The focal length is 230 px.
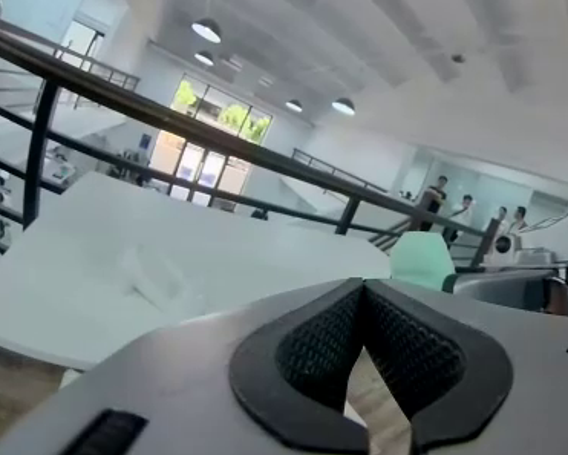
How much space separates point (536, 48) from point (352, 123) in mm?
4649

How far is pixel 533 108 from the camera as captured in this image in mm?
2060

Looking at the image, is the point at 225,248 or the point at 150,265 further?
the point at 225,248

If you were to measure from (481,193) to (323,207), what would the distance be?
4.059 metres

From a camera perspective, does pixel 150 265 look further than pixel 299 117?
No

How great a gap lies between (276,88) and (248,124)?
1.376 metres

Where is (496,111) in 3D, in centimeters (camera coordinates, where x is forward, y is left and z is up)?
(263.3, -377.0, 196.9)

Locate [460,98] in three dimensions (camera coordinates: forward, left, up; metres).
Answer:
(3.216, -3.436, 2.490)

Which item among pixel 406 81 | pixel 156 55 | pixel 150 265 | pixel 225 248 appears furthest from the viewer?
pixel 156 55

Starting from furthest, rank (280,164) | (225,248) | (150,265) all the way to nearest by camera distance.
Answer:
(280,164)
(225,248)
(150,265)

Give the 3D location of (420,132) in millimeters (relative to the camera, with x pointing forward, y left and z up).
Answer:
(4018, -2837, 1958)

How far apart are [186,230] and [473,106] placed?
4.994m

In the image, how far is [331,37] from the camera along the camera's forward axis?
12.527ft

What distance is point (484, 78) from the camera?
2629 mm

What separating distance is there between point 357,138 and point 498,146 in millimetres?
3556

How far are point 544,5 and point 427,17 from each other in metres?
1.860

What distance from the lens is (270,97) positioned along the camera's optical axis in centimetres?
629.7

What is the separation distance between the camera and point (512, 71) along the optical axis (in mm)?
1958

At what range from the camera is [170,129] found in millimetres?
812

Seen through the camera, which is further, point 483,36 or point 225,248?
point 483,36

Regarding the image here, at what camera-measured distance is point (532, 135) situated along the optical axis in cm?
216.0

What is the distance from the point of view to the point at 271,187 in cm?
708.3

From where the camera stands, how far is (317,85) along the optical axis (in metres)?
6.064
